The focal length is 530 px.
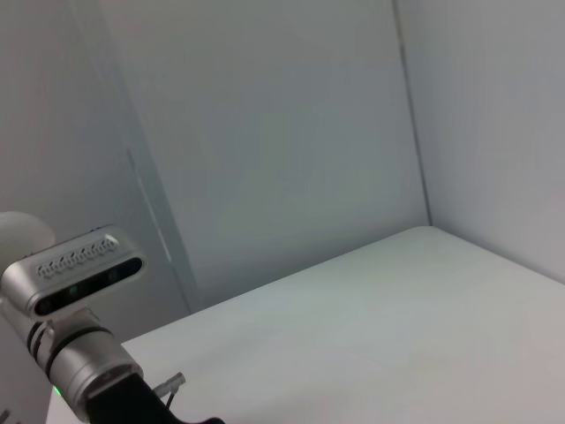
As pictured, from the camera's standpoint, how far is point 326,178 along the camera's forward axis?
794 mm

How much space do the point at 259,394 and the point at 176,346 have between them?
18.3 cm

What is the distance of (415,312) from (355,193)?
250 millimetres

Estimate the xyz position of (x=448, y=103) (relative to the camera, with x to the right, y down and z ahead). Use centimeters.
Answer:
(20.5, -14.1, 69.0)

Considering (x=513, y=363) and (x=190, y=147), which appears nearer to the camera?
(x=513, y=363)

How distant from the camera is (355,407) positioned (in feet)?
1.611

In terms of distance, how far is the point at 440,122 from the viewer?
2.370 ft

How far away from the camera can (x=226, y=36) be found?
0.704 m

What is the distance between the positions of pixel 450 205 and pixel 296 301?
0.264 m

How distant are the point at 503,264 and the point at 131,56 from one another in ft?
1.756

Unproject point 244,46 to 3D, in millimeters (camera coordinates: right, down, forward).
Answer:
(-59, -222, 713)

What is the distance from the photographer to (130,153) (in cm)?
104.1

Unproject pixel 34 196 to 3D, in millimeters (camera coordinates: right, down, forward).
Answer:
(-486, -32, 1034)

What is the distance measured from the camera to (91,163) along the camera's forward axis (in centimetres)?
103.1

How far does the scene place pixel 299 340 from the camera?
0.623m

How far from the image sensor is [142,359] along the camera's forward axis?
687 mm

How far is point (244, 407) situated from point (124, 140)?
65.8 cm

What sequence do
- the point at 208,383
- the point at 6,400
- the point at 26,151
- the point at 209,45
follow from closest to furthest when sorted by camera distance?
the point at 208,383
the point at 209,45
the point at 26,151
the point at 6,400

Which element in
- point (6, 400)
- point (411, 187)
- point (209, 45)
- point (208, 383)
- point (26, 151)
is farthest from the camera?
point (6, 400)

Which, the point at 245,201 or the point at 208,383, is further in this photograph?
the point at 245,201

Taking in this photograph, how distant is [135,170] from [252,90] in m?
0.419

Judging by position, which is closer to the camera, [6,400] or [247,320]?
[247,320]

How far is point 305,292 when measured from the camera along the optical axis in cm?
73.1
